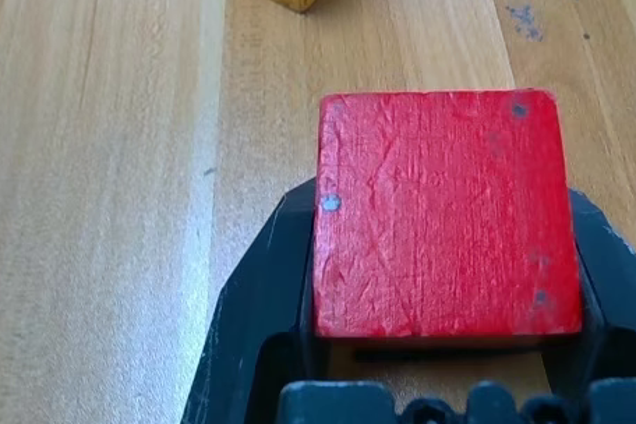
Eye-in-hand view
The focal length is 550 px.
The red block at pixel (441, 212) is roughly 3.7cm across.
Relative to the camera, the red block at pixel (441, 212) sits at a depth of 8.0cm.
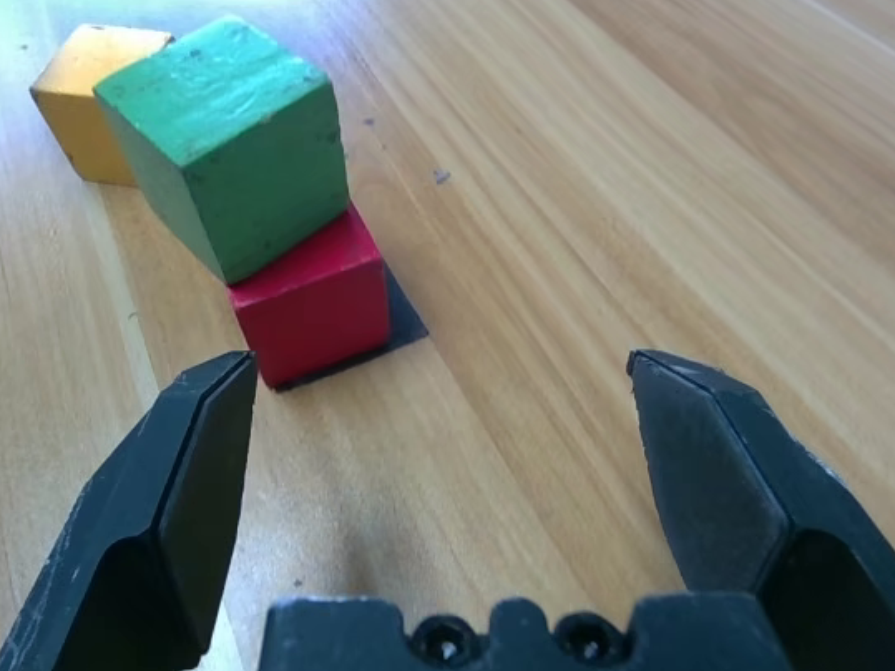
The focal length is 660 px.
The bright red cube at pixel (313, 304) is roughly 4.1cm across.
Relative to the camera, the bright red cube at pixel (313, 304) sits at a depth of 16.8cm.
